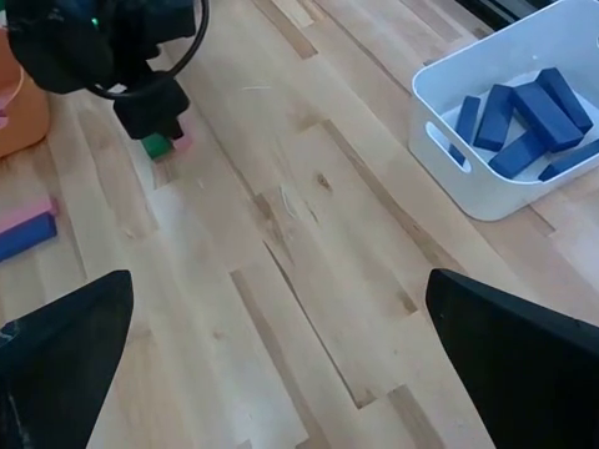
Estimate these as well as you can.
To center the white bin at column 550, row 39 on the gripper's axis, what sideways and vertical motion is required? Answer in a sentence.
Move the gripper 28.1 centimetres right and 8.5 centimetres up.
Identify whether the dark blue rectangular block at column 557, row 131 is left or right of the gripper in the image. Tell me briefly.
Right, no doubt.
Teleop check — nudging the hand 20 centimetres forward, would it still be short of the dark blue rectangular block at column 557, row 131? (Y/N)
Y.
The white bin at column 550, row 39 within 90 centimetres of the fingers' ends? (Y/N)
Y.
